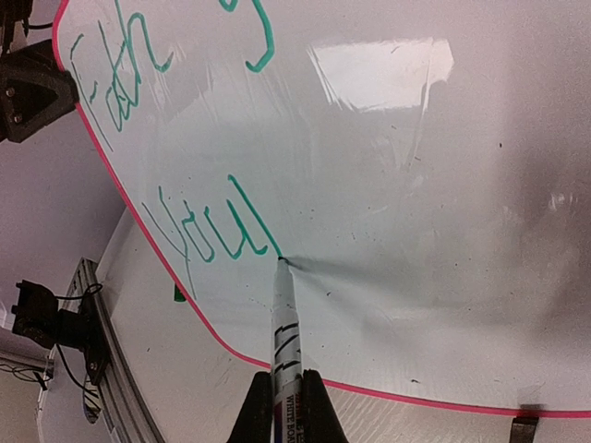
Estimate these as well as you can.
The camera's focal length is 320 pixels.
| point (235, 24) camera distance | 9.1 cm |
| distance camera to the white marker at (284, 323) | 11.2 cm |
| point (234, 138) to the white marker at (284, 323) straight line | 7.3 cm |
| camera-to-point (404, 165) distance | 9.1 cm |
